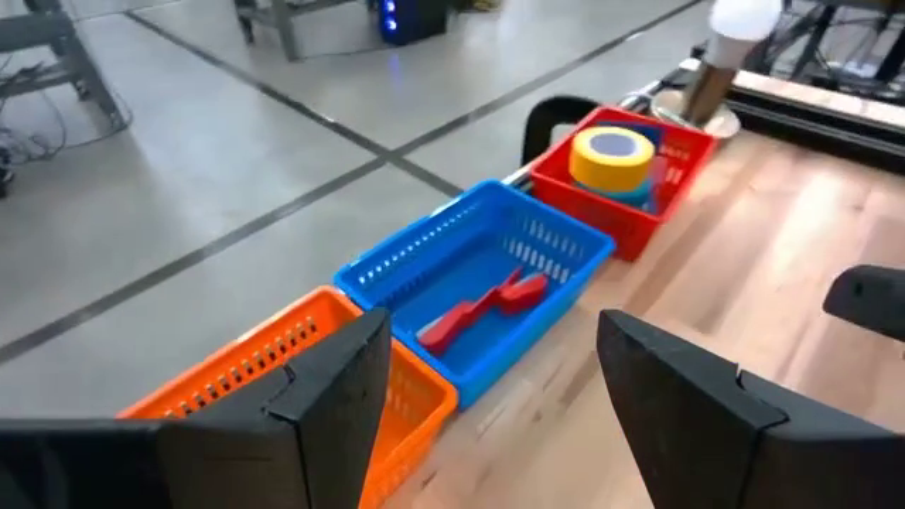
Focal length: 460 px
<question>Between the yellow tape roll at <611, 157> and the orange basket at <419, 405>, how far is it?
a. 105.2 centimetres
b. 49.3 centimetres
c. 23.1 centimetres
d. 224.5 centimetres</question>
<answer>c. 23.1 centimetres</answer>
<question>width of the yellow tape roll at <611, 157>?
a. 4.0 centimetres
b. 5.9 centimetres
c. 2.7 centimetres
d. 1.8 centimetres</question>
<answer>b. 5.9 centimetres</answer>
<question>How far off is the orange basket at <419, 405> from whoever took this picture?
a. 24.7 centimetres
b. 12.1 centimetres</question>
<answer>a. 24.7 centimetres</answer>
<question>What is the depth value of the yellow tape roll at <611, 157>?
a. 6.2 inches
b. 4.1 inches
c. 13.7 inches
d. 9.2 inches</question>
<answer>c. 13.7 inches</answer>
